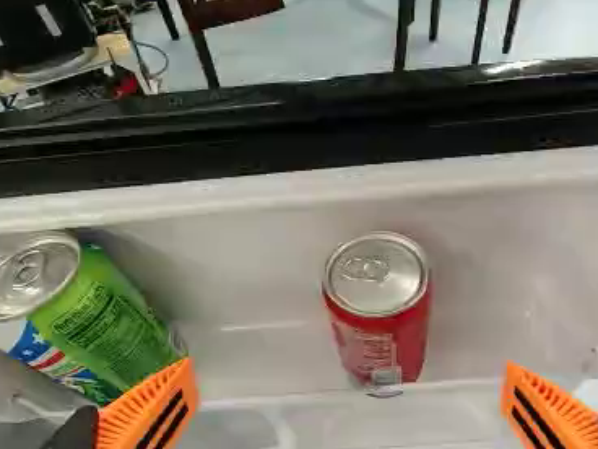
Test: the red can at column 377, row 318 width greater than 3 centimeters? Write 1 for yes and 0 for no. 1
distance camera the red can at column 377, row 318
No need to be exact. 18 centimeters
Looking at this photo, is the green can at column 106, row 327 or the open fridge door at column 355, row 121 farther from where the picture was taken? the green can
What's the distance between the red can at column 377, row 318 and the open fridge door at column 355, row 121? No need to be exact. 9 centimeters
